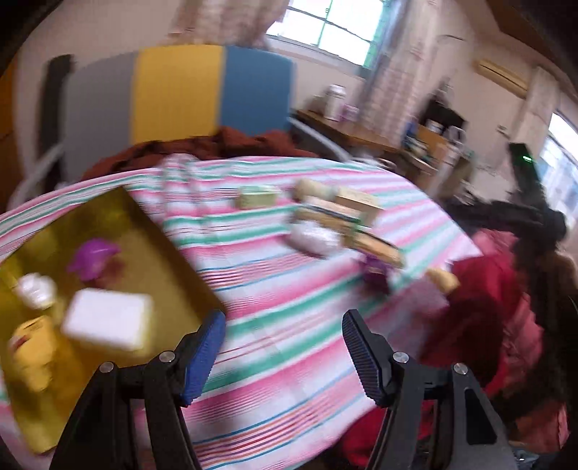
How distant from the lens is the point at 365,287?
1.005 ft

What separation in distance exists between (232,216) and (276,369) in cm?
24.0

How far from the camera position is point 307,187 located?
1.355 ft

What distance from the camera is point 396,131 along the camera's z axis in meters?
1.388

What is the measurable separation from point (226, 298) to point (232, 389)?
0.101m

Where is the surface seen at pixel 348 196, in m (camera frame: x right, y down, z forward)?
(0.122, -0.105, 0.399)

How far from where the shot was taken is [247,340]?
0.689 feet

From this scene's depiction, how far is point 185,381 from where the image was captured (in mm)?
65

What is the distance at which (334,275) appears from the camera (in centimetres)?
30.9

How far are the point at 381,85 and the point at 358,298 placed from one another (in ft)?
5.420

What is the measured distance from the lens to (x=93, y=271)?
0.192 m

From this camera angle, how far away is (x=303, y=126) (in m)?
0.960

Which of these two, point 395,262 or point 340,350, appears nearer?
point 340,350

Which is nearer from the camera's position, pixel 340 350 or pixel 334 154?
pixel 340 350

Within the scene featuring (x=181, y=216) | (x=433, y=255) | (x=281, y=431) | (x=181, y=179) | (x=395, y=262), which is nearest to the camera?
(x=281, y=431)

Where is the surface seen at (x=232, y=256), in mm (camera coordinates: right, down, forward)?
(-68, 4, 287)

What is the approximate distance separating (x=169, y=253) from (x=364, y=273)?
27.1cm

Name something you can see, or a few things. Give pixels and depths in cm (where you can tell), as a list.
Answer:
- white block [108, 322]: 15.8 cm
- wooden desk [361, 134]
- white wad [36, 291]
- striped tablecloth [289, 289]: 27.1 cm
- brown cloth [224, 145]: 69.4 cm
- purple pouch [92, 257]: 19.5 cm
